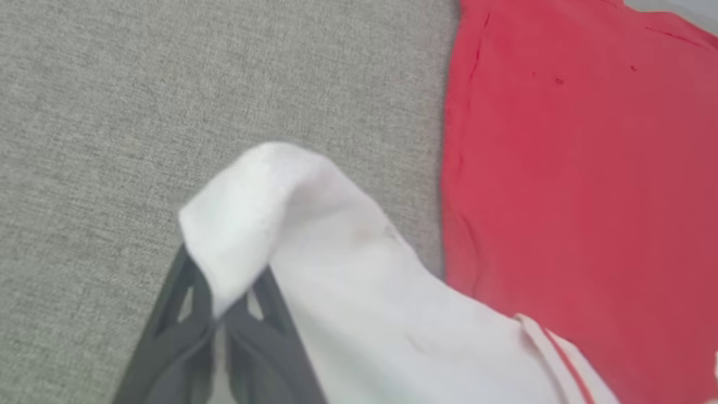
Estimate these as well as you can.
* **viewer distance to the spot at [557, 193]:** 212 mm
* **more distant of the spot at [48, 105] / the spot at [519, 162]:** the spot at [519, 162]
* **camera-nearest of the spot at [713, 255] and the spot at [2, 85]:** the spot at [2, 85]
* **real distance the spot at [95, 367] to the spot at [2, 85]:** 97 mm
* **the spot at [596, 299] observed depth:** 189 mm
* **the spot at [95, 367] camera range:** 119 mm
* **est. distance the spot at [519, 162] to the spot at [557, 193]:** 17 mm
